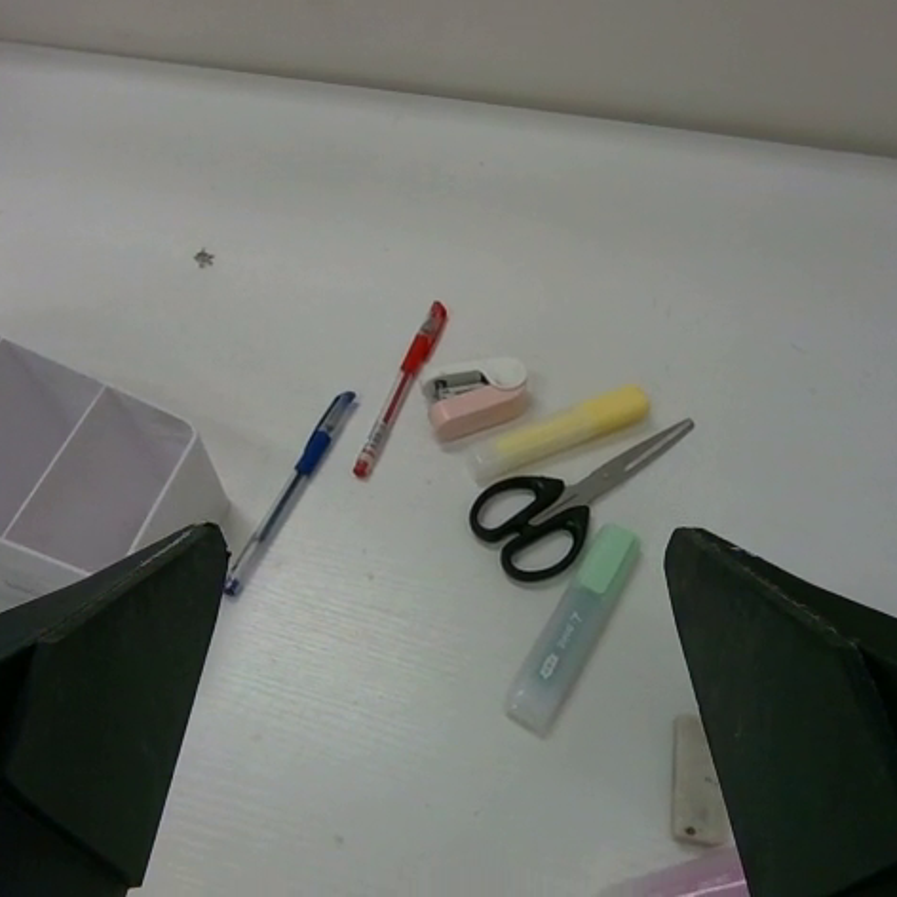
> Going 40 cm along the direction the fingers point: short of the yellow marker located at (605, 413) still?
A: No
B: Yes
A
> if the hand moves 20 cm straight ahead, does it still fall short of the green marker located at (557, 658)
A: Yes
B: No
B
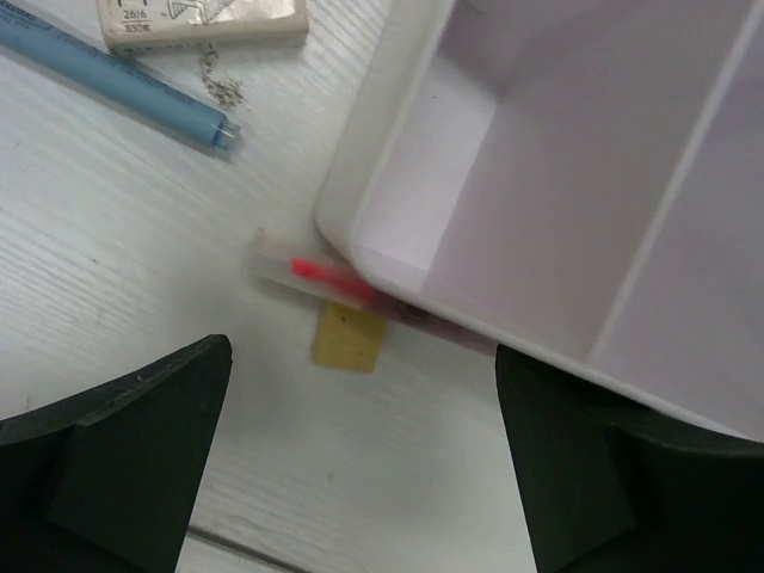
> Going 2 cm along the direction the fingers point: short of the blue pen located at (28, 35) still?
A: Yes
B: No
A
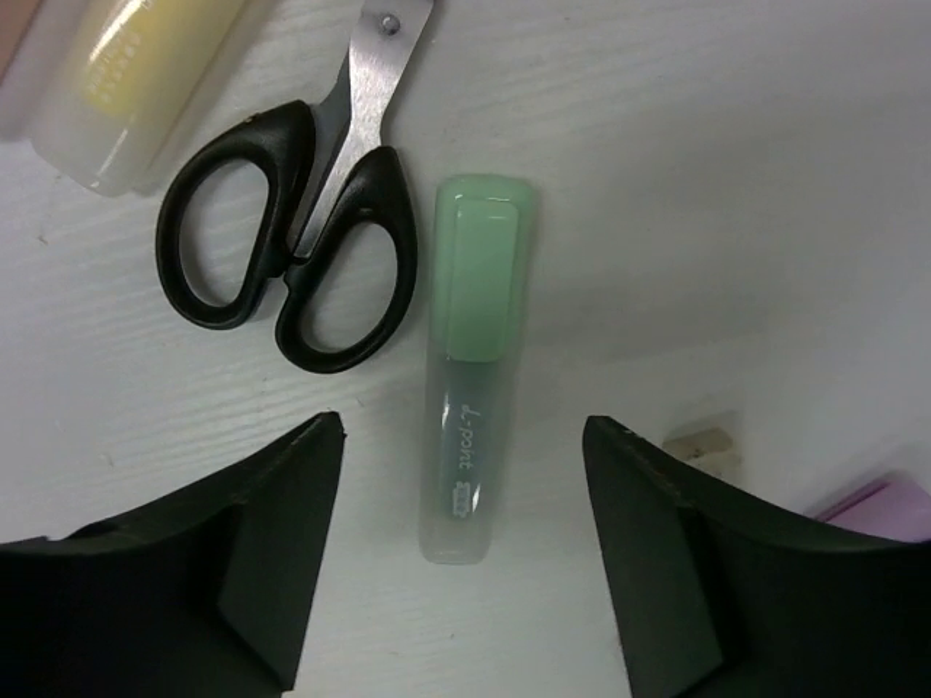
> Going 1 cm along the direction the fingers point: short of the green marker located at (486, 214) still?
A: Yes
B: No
A
